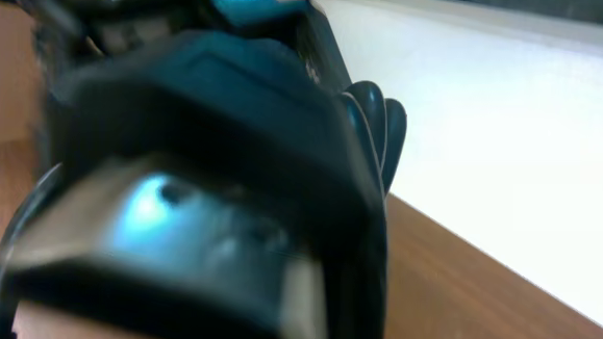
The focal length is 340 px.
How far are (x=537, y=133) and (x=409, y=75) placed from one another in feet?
0.792

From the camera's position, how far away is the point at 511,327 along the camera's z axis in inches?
19.19

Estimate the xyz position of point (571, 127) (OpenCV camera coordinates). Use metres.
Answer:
(0.380, -0.060, 0.461)

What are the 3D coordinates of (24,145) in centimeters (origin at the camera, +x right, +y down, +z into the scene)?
(-62.8, -5.6, 77.7)

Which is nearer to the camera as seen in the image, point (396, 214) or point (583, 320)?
point (583, 320)

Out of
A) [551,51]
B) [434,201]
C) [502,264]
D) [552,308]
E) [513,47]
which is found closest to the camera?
[551,51]

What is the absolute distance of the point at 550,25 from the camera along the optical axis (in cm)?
47.5

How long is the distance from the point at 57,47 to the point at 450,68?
585 mm

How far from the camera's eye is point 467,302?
1.702ft

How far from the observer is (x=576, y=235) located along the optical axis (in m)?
0.492

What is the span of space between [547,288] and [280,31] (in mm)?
626

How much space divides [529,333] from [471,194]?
0.232 m

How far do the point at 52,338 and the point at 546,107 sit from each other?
2.389 ft

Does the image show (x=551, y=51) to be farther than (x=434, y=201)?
No

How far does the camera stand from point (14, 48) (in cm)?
72.5

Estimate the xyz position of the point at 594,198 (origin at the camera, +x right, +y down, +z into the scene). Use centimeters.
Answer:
(41.5, 4.1, 46.3)

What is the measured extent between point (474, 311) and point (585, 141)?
0.291 m

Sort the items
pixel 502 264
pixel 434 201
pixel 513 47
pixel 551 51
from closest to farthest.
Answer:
pixel 551 51
pixel 513 47
pixel 502 264
pixel 434 201

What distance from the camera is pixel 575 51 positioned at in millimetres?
437

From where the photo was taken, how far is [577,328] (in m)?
0.494

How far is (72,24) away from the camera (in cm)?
11.5

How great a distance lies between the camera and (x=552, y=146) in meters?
0.486

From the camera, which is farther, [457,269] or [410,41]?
[410,41]
